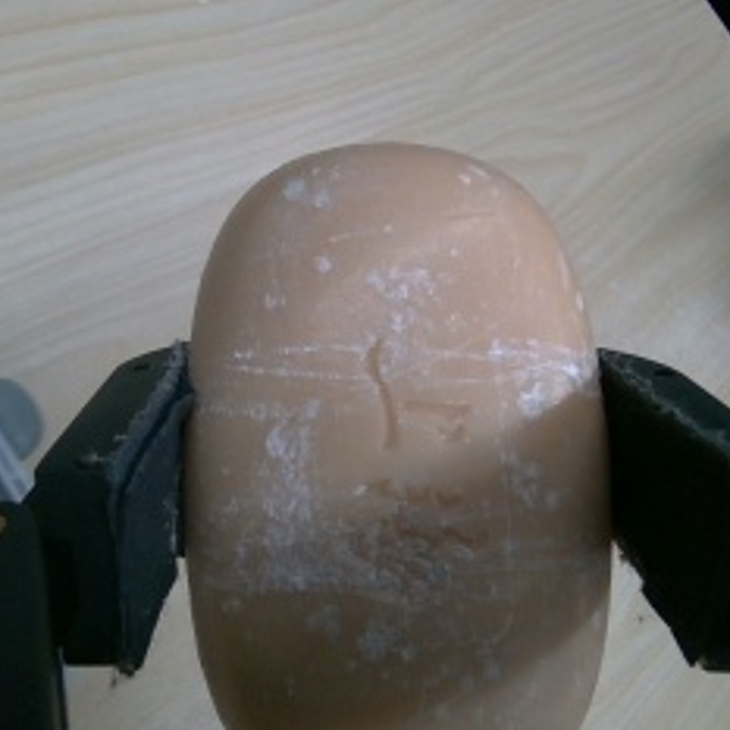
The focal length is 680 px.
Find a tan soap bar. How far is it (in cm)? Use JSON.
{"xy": [396, 433], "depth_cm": 7.3}
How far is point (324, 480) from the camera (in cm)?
7.4
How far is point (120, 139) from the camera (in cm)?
23.4
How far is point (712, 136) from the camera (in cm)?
40.5
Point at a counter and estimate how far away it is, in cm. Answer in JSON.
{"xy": [57, 120], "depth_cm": 22.6}
